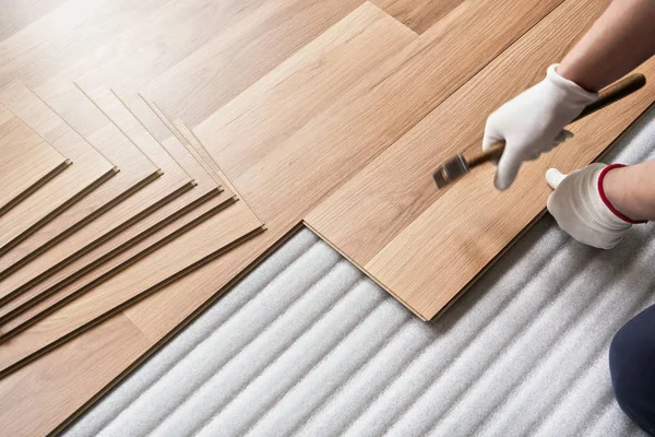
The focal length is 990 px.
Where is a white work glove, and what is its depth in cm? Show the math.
Location: (534, 122)
Edges: (495, 184), (574, 83)
Apparent size = √((574 - 495)² + (184 - 83)²) = 128 px
Actual size ≈ 14.8 cm
Distance from the camera = focal length × actual size / apparent size = 990 × 14.8 / 128 = 114.5 cm
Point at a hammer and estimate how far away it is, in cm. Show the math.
Location: (498, 148)
Edges: (435, 180), (644, 78)
Apparent size = √((644 - 435)² + (180 - 78)²) = 233 px
Actual size ≈ 27.3 cm
Distance from the camera = focal length × actual size / apparent size = 990 × 27.3 / 233 = 116.0 cm
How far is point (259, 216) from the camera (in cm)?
130.4
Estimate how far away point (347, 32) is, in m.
1.430
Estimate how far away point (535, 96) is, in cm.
113.6
